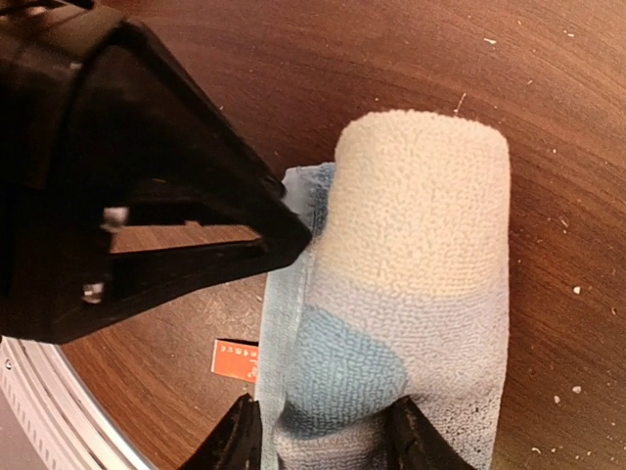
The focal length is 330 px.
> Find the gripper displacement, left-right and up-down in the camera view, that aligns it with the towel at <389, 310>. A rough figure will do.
The horizontal and vertical correction to target the towel at <389, 310> is 18 millimetres right and 33 millimetres up.
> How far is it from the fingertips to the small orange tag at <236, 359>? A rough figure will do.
Straight-line range from the fingertips to the small orange tag at <236, 359>: 60 millimetres.
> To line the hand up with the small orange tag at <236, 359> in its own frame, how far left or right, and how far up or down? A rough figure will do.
To center the small orange tag at <236, 359> on the tool axis, the gripper moves 38 millimetres left and 21 millimetres down.
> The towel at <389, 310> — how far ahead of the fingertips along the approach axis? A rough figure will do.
The axial distance from the jaws to the towel at <389, 310> is 8 millimetres.
